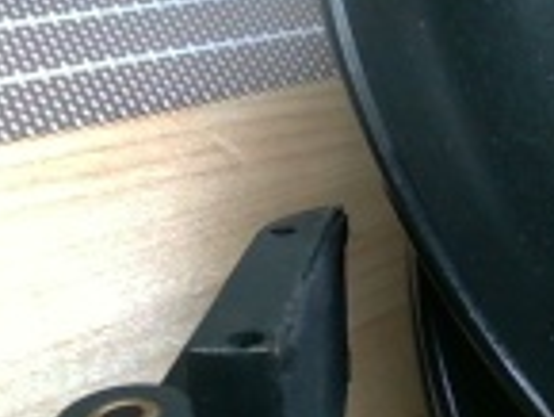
- the surface at <185, 166> depth value: 15 centimetres
- the surface at <429, 128> depth (from camera): 9 centimetres
- viewer distance to the surface at <475, 311>: 8 centimetres
- distance between the surface at <448, 17> and the surface at <399, 89>: 3 centimetres
- farther from camera (the surface at <483, 269> vs the surface at <448, 17>): The surface at <448, 17>
